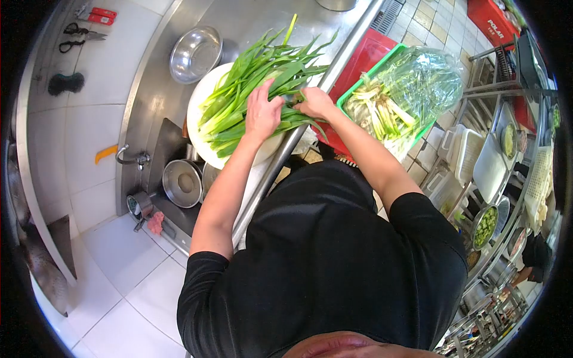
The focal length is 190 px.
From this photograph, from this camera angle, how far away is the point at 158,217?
33.30 inches

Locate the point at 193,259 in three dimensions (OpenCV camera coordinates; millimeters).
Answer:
(-178, 172, 286)

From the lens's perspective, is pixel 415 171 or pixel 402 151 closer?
pixel 402 151

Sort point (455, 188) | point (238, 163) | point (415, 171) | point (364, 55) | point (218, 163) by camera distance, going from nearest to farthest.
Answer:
point (238, 163), point (218, 163), point (364, 55), point (455, 188), point (415, 171)

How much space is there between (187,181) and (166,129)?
0.34m

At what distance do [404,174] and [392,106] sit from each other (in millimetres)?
454

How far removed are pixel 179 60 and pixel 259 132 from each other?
512 mm

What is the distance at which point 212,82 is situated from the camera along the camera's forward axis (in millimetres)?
528

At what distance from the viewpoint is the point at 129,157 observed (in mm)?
638

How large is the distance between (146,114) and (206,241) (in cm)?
72.0

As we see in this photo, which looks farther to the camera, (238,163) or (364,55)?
(364,55)

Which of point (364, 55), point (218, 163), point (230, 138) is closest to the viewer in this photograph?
point (230, 138)

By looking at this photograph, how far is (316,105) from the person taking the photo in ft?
1.46

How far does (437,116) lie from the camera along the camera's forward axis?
22.06 inches

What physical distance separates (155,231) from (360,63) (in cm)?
140.0

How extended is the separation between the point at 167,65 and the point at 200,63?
173 millimetres

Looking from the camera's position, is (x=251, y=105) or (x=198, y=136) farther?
(x=198, y=136)

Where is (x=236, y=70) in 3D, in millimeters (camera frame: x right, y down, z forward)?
(-154, -296, 482)

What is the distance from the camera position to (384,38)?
682 millimetres

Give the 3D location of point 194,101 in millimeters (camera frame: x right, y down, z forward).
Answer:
(-325, -240, 559)

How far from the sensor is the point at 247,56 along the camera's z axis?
18.43 inches

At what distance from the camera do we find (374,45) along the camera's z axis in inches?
26.70

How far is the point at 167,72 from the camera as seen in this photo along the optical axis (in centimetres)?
61.3
